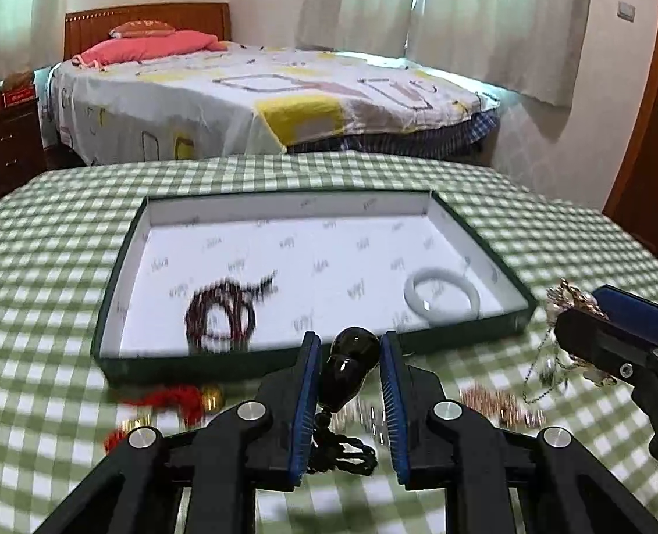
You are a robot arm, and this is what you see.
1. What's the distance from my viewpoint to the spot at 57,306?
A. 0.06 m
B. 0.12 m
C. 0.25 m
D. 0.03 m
C
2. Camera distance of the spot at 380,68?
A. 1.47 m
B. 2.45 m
A
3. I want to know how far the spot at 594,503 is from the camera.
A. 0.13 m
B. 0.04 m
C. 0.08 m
B
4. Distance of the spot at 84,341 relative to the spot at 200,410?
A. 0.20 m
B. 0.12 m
B
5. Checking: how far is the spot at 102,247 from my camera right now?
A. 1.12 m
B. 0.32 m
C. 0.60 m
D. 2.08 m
B
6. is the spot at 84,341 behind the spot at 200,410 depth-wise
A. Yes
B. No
A
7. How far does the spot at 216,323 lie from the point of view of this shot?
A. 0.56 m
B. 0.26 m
B
